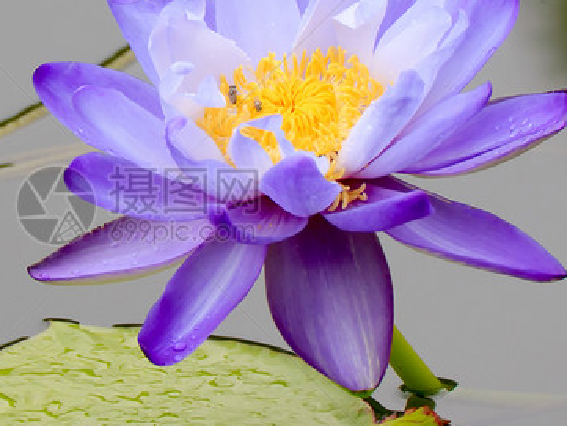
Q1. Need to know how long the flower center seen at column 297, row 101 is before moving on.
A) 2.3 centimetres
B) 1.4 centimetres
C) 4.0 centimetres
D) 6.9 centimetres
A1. C) 4.0 centimetres

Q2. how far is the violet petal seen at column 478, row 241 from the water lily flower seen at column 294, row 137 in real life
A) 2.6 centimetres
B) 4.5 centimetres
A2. B) 4.5 centimetres

